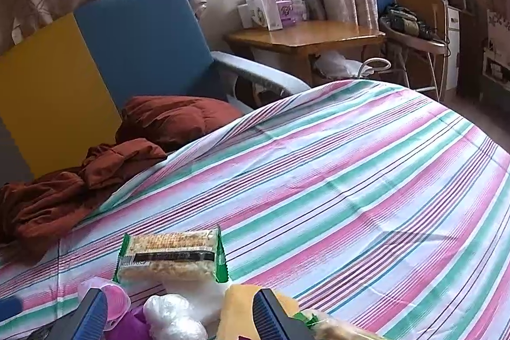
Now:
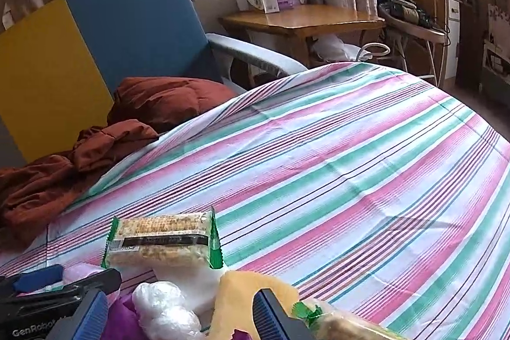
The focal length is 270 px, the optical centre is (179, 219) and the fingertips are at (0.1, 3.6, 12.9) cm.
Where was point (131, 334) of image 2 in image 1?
out of view
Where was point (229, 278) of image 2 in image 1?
[234, 291]
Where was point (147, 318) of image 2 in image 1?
[157, 328]
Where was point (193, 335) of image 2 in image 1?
out of view
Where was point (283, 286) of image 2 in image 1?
[284, 298]
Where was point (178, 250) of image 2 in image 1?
[186, 265]
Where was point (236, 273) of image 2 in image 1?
[240, 286]
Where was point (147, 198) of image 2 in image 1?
[156, 216]
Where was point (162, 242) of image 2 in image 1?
[171, 258]
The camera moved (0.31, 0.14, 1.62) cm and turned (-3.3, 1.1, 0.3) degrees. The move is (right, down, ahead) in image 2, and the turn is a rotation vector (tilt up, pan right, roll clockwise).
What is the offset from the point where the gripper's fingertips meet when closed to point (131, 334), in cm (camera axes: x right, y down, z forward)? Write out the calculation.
Match in image 1: out of view, so can't triangulate
Depth by eye ≈ 19.7 cm
Right of the camera ≈ -3.8 cm
Down from the camera ≈ 9.1 cm
From the fingertips = (right, down, depth) − fingertips = (-3.8, 9.1, 19.7) − (0.1, 3.6, 12.9) = (-3.9, 5.5, 6.8) cm
If I closed now, would that point be between the fingertips? no
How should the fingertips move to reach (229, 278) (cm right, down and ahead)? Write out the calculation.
Match in image 1: (234, 291)
Lens distortion: small
With the camera's turn undone = (234, 291) rotated by (3.3, -1.1, -0.3) degrees = (228, 274)
Disparity in y = 274 − 278 = -4 px, too small to triangulate
Depth by eye ≈ 18.7 cm
Right of the camera ≈ 3.6 cm
Down from the camera ≈ 4.2 cm
From the fingertips = (right, down, depth) − fingertips = (3.6, 4.2, 18.7) − (0.1, 3.6, 12.9) = (3.5, 0.6, 5.8) cm
If I closed now, would that point be between the fingertips? no
